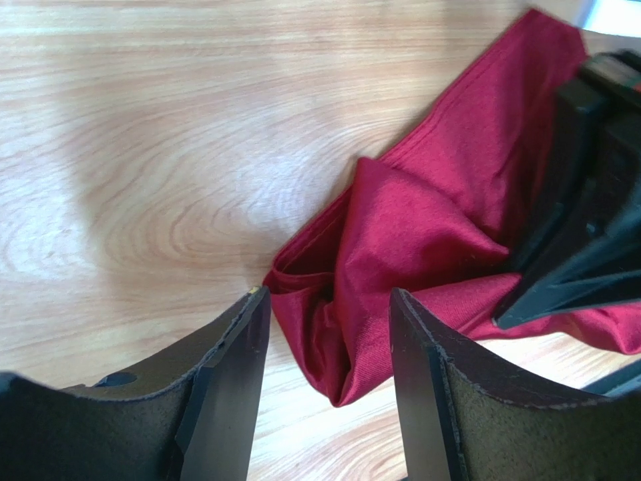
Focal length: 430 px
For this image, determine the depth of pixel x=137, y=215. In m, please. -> The depth is 0.159m.
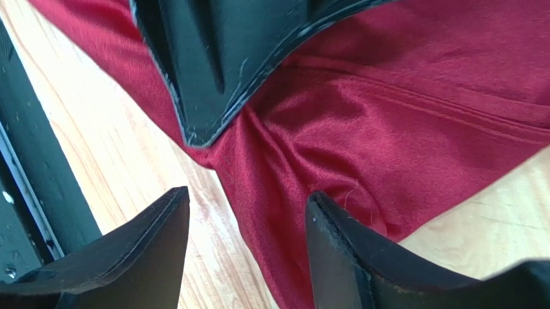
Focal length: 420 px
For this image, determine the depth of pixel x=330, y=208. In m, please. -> The depth is 0.124m.
